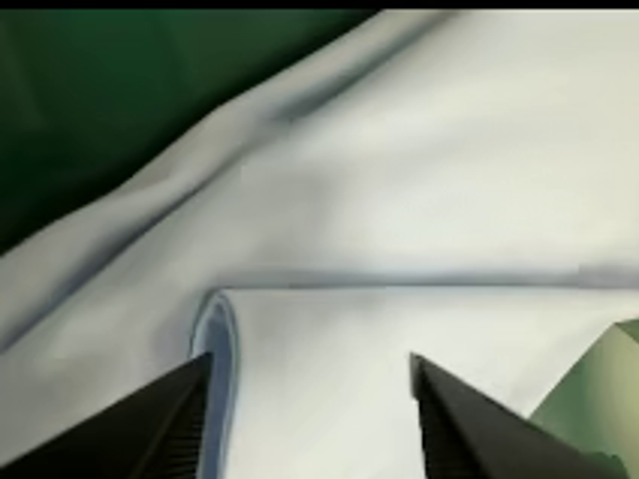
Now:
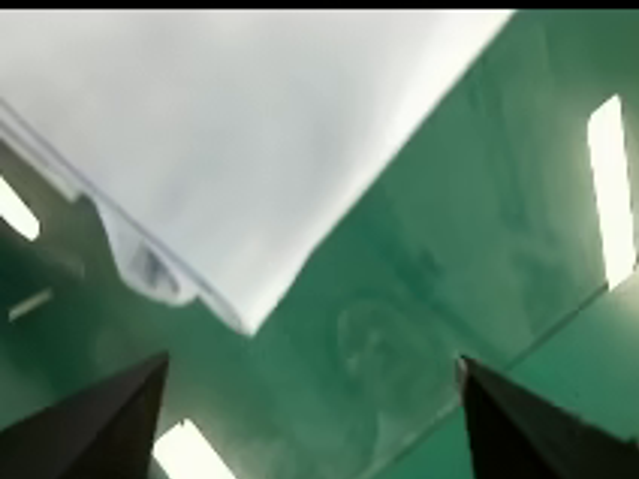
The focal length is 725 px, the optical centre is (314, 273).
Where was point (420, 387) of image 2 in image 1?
out of view
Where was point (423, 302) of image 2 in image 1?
out of view
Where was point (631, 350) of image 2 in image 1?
out of view
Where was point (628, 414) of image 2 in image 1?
out of view
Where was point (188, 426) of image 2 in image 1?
out of view
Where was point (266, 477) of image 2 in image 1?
out of view
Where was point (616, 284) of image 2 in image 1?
out of view
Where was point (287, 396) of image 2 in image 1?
out of view
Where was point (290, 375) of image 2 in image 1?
out of view
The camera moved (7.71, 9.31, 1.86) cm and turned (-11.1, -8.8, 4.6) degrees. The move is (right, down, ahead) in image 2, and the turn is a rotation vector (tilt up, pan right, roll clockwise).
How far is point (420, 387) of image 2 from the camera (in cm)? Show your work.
Same point in image 1: out of view, so can't triangulate
Depth by eye ≈ 38.9 cm
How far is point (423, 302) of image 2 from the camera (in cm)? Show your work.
Same point in image 1: out of view, so can't triangulate
Depth by eye ≈ 36.8 cm
